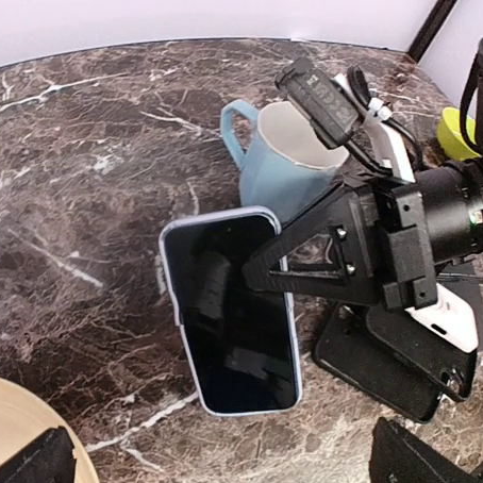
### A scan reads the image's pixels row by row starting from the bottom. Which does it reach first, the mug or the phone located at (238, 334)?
the phone

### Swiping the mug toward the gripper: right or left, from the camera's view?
left

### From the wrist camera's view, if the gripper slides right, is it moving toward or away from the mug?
toward

